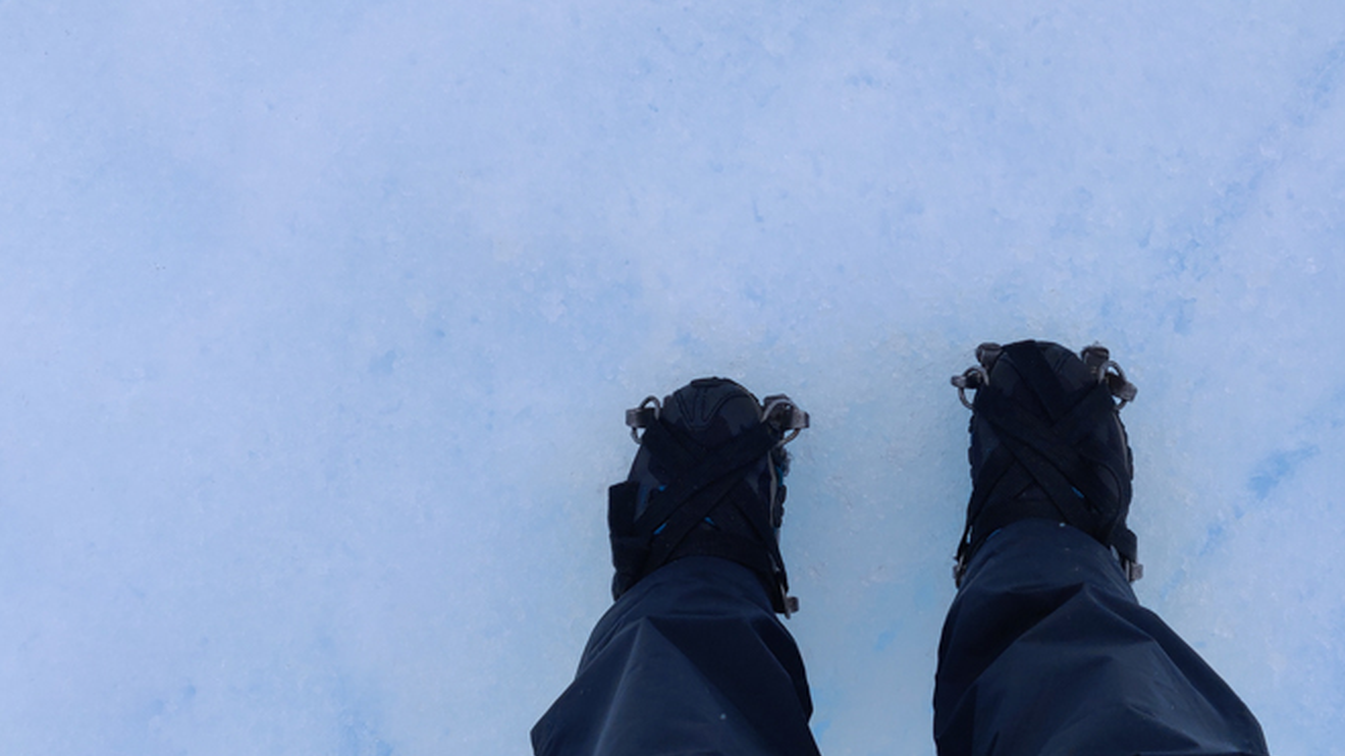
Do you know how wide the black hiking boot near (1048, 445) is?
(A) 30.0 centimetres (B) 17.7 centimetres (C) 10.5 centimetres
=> (C)
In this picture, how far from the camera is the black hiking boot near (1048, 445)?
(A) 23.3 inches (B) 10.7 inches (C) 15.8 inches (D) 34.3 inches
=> (D)
